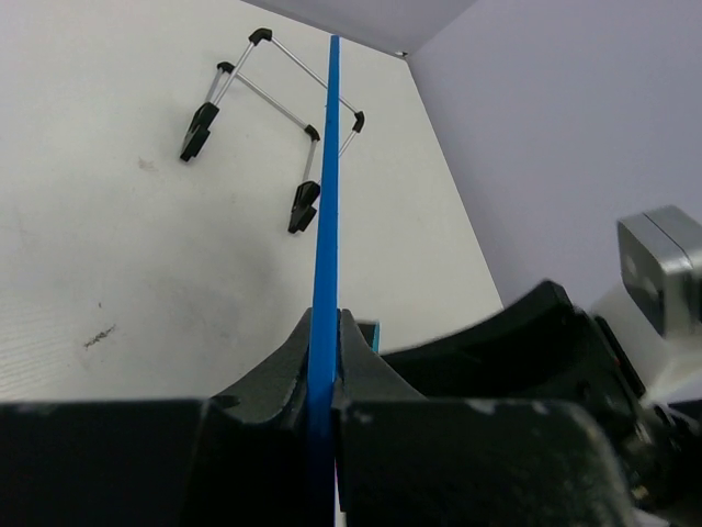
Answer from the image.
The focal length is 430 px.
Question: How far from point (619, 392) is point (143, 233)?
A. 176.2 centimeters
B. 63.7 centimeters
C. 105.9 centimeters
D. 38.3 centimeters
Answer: D. 38.3 centimeters

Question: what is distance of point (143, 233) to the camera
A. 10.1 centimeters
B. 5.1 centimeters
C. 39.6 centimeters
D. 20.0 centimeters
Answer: C. 39.6 centimeters

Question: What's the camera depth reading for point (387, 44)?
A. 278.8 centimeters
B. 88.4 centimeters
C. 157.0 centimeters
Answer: B. 88.4 centimeters

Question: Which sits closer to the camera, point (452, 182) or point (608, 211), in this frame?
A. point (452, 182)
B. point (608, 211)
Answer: B. point (608, 211)

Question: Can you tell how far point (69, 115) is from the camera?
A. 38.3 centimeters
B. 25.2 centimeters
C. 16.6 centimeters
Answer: A. 38.3 centimeters

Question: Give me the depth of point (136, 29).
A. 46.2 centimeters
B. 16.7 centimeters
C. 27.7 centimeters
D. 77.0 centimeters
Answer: A. 46.2 centimeters

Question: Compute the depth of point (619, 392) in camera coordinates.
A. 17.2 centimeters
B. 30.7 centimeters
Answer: A. 17.2 centimeters

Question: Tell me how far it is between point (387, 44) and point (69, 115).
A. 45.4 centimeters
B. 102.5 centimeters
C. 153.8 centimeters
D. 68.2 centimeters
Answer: D. 68.2 centimeters

